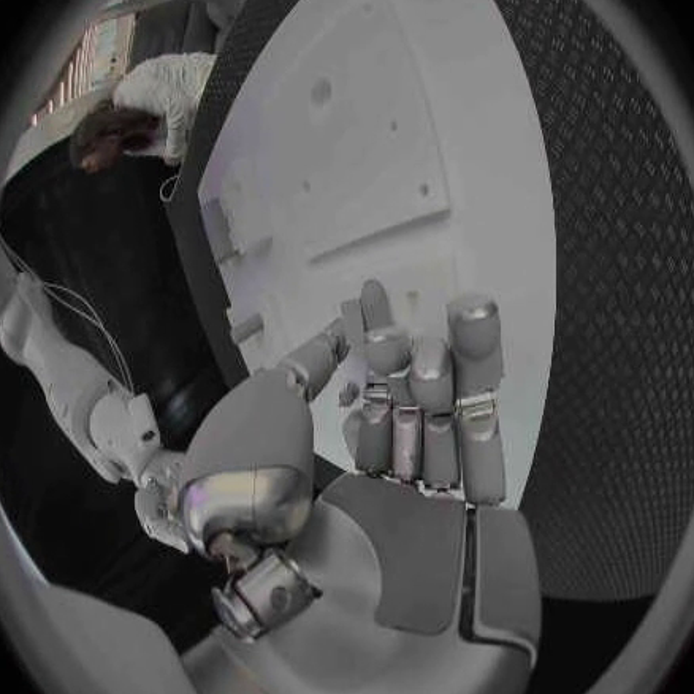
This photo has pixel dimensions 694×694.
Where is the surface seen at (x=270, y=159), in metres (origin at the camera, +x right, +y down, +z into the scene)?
(-0.064, -0.124, 0.148)

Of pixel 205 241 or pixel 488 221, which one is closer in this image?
pixel 488 221

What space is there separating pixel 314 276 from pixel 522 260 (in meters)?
0.142

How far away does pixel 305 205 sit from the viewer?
144 mm

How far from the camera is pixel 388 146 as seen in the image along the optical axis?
0.092 metres

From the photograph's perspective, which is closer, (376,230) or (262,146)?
(376,230)

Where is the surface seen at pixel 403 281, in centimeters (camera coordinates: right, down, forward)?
(3.2, -3.0, 11.8)

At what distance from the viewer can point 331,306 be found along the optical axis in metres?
0.165

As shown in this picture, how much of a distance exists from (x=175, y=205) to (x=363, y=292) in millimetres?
526

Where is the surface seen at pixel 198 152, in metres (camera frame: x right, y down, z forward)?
(-0.227, -0.238, 0.236)

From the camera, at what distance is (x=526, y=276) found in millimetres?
81

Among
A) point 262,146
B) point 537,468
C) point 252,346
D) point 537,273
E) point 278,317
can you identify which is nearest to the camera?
point 537,273

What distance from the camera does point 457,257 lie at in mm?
101

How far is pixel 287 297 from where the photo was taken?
204mm

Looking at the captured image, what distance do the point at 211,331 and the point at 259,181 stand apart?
0.381 m

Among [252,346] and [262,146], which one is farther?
[252,346]

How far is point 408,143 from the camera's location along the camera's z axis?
0.086 metres

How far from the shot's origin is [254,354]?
0.932ft

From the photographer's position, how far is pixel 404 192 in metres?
0.098

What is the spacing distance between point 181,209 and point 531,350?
0.568m

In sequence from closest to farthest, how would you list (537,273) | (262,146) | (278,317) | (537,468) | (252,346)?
(537,273)
(537,468)
(262,146)
(278,317)
(252,346)

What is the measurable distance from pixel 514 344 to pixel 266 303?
0.215 metres

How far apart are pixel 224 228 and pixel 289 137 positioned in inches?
5.19
